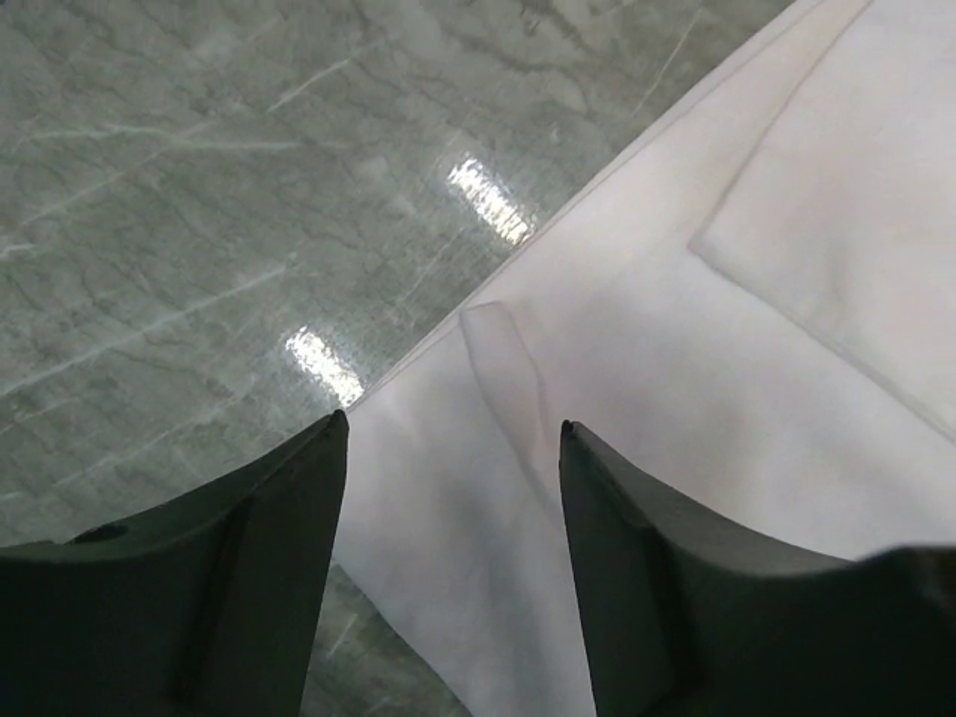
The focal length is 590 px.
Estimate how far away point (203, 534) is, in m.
0.076
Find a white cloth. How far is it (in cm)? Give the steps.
Position in the image: (608, 329)
Endpoints: (551, 225), (844, 555)
Apparent span = sqrt((844 - 551)^2 + (555 - 225)^2) = 441 px
True span ≈ 14.0 cm
Depth = focal length * true span / apparent span = 590 * 14.0 / 441 = 18.7 cm
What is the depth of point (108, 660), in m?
0.058
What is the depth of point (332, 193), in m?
0.189
